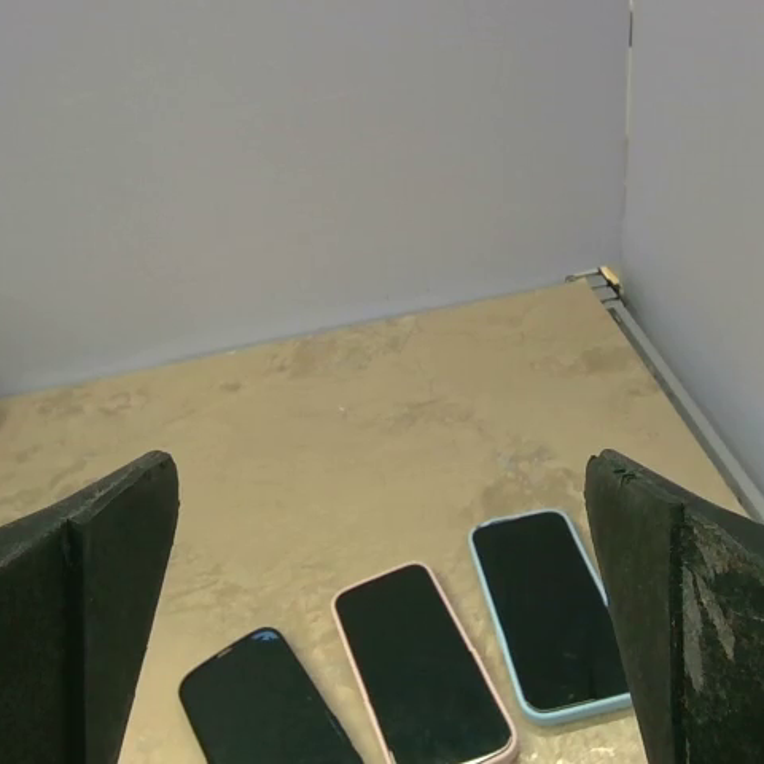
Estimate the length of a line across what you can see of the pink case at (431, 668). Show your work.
Physical size: about 7.1 cm
Edge pixels: (365, 696), (471, 652)
Size in the image = sqrt((471 - 365)^2 + (696 - 652)^2) = 115 px
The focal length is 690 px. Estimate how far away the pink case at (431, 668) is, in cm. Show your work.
Distance = focal length * physical size / size in the image = 690 * 7.1 / 115 = 42.6 cm
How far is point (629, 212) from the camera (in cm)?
72.4
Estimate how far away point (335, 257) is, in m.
0.75
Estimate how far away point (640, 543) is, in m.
0.12
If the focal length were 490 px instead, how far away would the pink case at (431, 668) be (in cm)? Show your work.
Distance = focal length * physical size / size in the image = 490 * 7.1 / 115 = 30.3 cm
